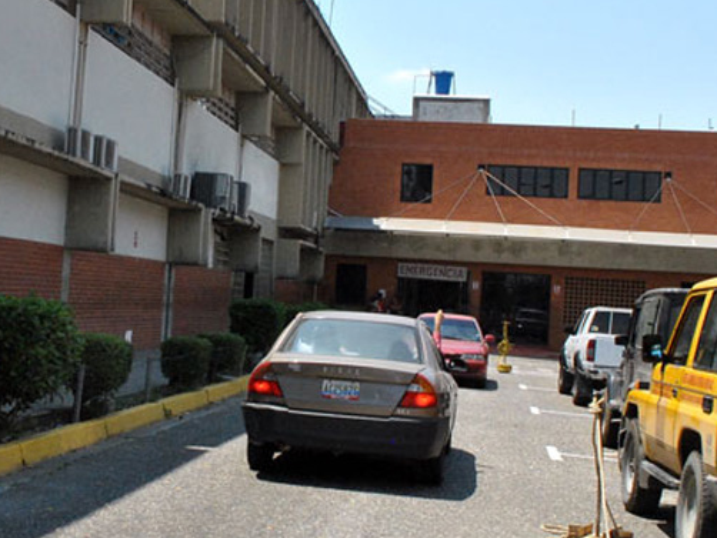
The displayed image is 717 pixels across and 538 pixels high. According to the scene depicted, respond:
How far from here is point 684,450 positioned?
662 cm

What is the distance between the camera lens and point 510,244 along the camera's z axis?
121 ft

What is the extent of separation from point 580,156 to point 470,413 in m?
25.2

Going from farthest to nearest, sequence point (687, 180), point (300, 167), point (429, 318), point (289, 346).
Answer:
1. point (687, 180)
2. point (300, 167)
3. point (429, 318)
4. point (289, 346)

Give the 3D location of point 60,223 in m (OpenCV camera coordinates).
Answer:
(-4.87, -0.75, 14.91)

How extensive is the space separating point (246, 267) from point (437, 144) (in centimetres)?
1509

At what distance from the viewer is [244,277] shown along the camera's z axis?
27490 millimetres

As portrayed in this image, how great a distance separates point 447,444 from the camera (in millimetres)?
9020

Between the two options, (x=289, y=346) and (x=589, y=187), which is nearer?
(x=289, y=346)

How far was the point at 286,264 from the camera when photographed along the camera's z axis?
29.9m

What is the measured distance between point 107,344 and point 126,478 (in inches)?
108

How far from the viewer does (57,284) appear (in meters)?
15.0

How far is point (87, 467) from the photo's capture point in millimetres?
8299

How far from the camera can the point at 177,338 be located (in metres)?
13.6

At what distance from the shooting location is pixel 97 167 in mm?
14526

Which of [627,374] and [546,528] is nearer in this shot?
[546,528]

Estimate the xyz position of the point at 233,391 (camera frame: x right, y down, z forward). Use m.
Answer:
(-2.07, 2.04, 15.22)

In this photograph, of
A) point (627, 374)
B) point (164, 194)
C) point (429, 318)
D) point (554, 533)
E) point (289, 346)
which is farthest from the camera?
point (429, 318)

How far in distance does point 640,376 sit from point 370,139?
1175 inches

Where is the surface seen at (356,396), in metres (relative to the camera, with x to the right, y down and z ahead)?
(-0.02, 1.11, 8.02)

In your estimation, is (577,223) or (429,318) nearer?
(429,318)

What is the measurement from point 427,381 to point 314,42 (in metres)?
25.2

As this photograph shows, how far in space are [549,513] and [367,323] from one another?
2.49 m
